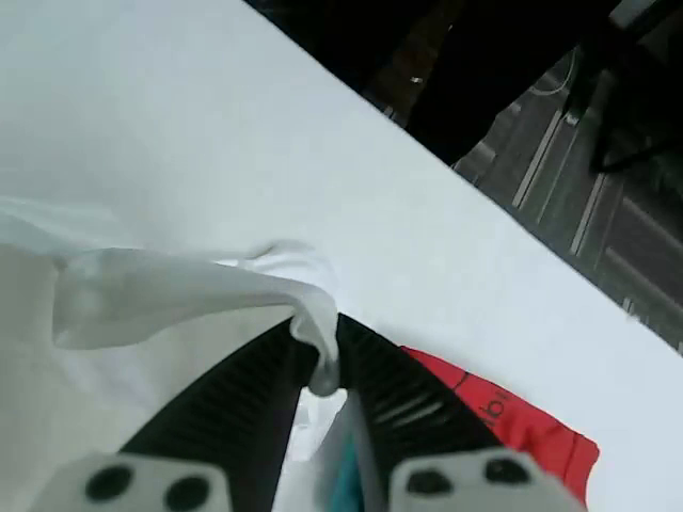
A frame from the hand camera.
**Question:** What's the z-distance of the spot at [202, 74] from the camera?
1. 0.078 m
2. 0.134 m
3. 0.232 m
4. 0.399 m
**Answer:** 4. 0.399 m

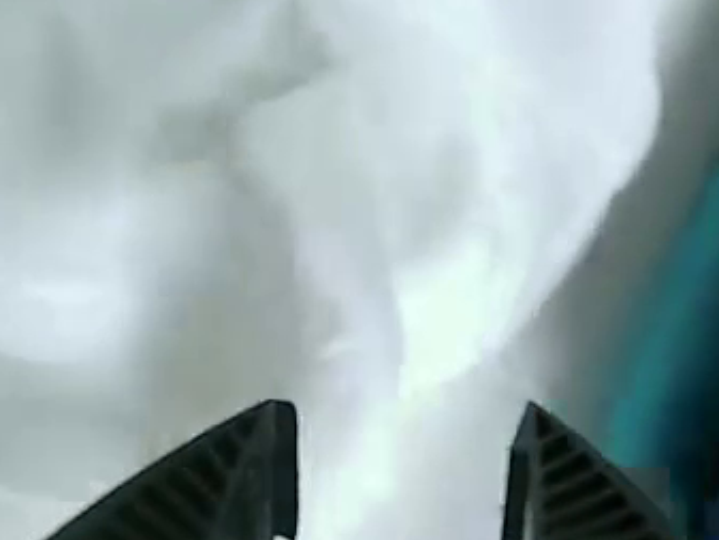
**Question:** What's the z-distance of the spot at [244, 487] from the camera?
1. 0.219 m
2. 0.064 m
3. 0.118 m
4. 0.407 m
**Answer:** 3. 0.118 m

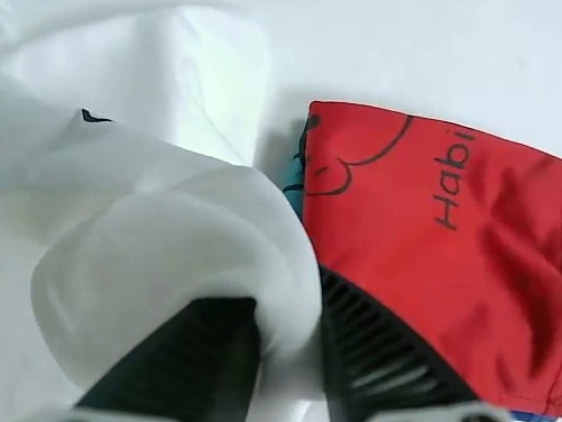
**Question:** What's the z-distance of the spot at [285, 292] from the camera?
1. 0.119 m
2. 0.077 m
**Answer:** 1. 0.119 m

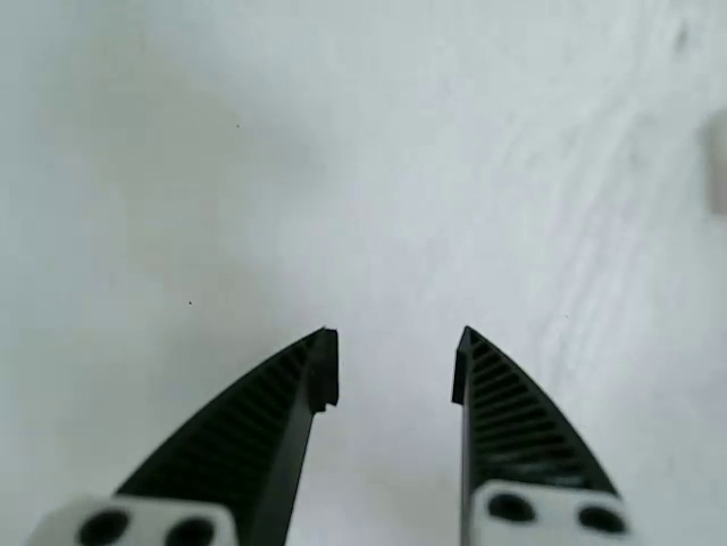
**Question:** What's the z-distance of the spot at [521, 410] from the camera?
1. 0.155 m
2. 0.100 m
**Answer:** 2. 0.100 m

